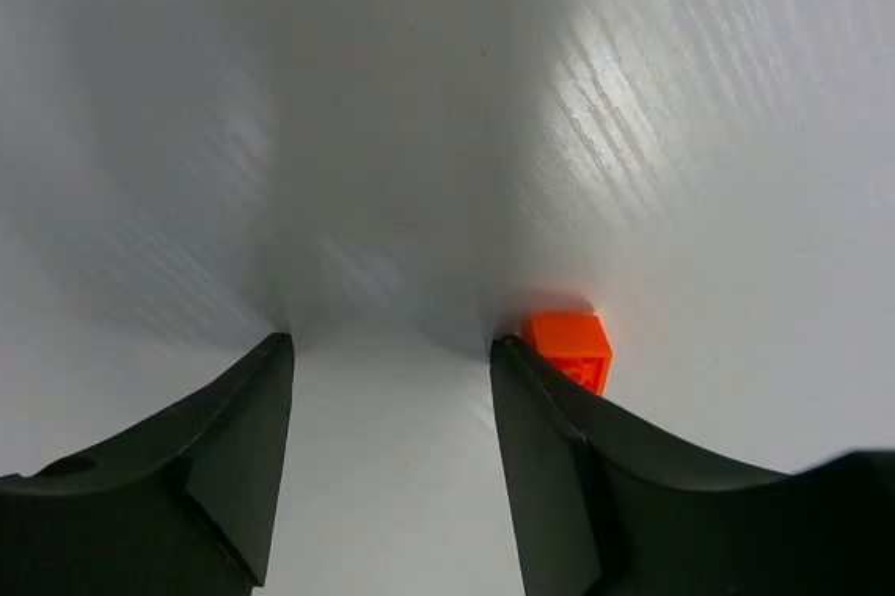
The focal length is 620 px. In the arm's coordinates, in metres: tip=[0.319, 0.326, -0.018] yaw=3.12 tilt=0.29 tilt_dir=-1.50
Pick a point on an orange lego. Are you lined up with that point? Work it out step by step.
Orange lego: at (572, 342)
Spot straight below the gripper: (392, 341)
Gap right in the image ≈ 0.040 m
Gap up in the image ≈ 0.008 m
Image right, in the arm's axes = (cos(yaw), sin(yaw)) = (cos(3.12), sin(3.12)) = (-1.000, 0.022)
Image up, in the arm's axes = (-sin(yaw), cos(yaw)) = (-0.022, -1.000)
Move = gap right × image right + gap up × image up = 0.040 × (-1.000, 0.022) + 0.008 × (-0.022, -1.000) = (-0.040, -0.007) m
New position = tip + move = (0.319, 0.326) + (-0.040, -0.007) = (0.279, 0.319) m
Length of the move = √((-0.040)² + (-0.007)²) = 0.041 m
Lined up (within 0.02 m)? 0.041 ≥ 0.02, so no
